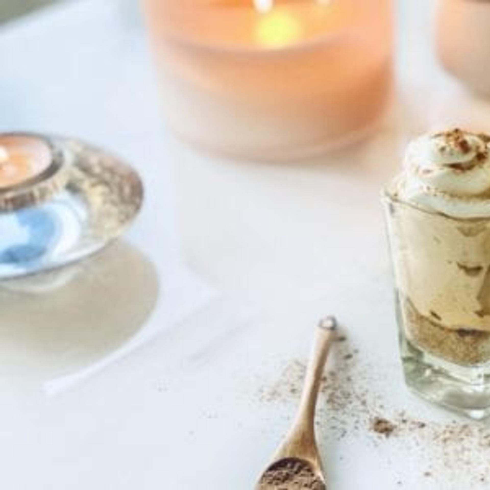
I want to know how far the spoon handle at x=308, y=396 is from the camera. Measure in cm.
62.3 cm.
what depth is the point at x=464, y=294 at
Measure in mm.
601 mm.
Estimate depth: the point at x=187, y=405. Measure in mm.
630 mm.
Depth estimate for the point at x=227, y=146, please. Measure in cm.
76.0 cm.
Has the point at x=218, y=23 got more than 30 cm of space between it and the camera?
Yes.
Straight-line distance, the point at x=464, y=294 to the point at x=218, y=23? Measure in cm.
19.2 cm.
